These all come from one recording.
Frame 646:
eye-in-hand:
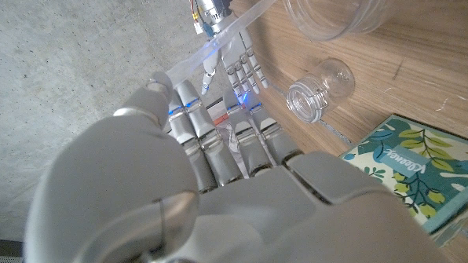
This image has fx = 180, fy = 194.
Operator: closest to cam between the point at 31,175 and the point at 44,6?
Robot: The point at 44,6
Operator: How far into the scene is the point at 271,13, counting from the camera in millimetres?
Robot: 406 millimetres
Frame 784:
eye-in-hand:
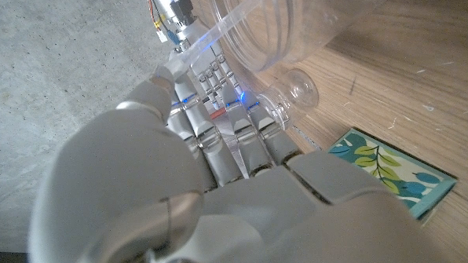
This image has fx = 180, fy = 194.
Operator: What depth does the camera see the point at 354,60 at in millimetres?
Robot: 209 millimetres
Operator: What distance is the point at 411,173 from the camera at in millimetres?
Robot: 196 millimetres
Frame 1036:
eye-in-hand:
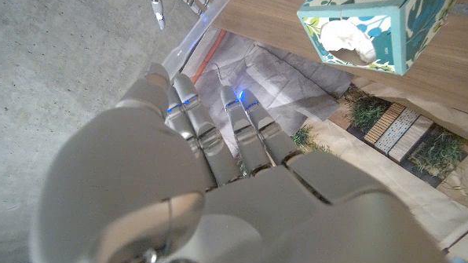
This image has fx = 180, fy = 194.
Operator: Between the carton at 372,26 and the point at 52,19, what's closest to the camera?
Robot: The carton at 372,26
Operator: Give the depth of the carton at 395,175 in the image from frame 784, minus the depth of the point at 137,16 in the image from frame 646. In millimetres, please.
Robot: -481 millimetres
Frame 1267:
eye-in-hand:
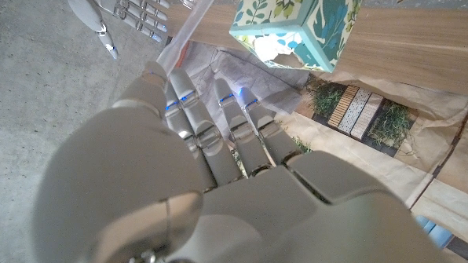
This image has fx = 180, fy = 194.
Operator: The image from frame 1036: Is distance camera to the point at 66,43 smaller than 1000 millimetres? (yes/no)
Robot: Yes
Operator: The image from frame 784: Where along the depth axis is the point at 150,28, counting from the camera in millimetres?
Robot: 729 millimetres
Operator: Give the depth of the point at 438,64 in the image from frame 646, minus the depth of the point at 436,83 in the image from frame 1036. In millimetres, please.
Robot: -189 millimetres
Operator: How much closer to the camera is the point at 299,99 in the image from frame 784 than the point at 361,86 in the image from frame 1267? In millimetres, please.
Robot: 186 millimetres
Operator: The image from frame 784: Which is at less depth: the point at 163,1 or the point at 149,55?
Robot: The point at 163,1
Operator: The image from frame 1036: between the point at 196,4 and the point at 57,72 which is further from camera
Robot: The point at 57,72
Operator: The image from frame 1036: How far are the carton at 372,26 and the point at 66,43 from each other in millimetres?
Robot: 924 millimetres
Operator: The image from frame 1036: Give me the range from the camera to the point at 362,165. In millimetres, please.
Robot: 467 millimetres
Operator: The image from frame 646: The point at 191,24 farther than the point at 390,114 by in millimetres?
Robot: 509 millimetres
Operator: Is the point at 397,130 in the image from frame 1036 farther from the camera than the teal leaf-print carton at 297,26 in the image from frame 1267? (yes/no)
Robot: Yes
